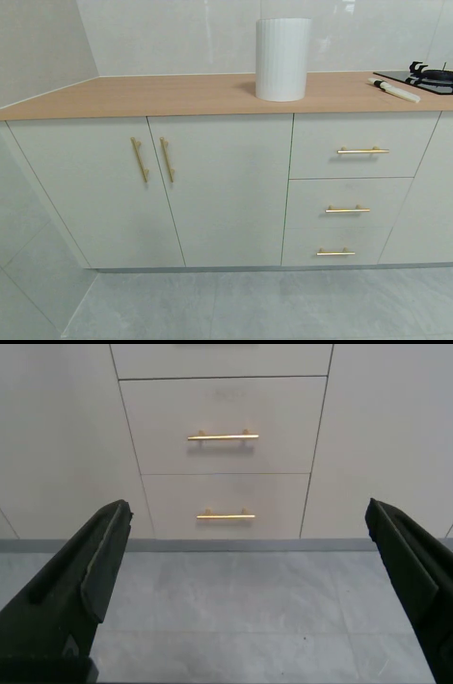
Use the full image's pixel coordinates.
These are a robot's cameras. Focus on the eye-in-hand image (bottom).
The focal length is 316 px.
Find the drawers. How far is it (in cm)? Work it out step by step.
Pixel: (224, 426)
Endpoints: (131, 425), (316, 425)
Size in the image = 316 − 131 = 185 px
Real size ≈ 41.3 cm
Distance = focal length × real size ÷ size in the image = 316 × 41.3 ÷ 185 = 70.5 cm
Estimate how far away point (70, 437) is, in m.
0.732
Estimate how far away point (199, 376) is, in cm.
63.8
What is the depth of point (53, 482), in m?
0.828
